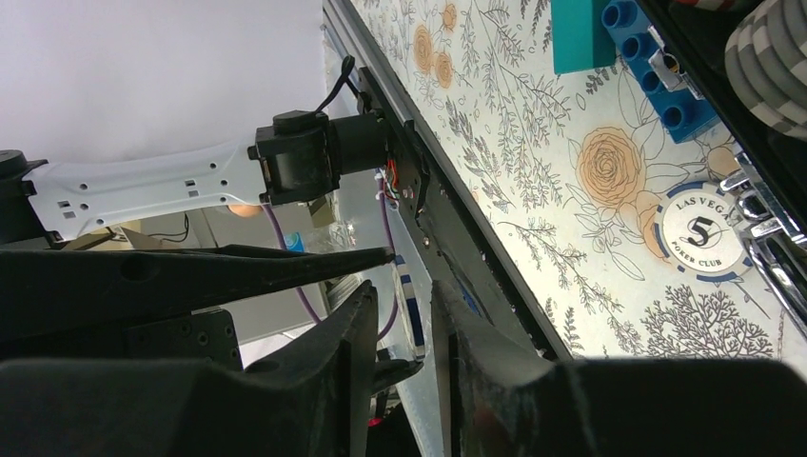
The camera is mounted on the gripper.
Would you say the teal brick is less than 30 cm from the gripper's fingertips? (Y/N)
=> Y
teleop check: sideways distance from claw to the blue-white chip at (698, 216)? Tell me briefly.
=> Just about 11.4 cm right.
What's the approach-axis offset to the blue-white chip at (698, 216) from the fingertips? Tell me briefly.
=> 2.5 cm ahead.
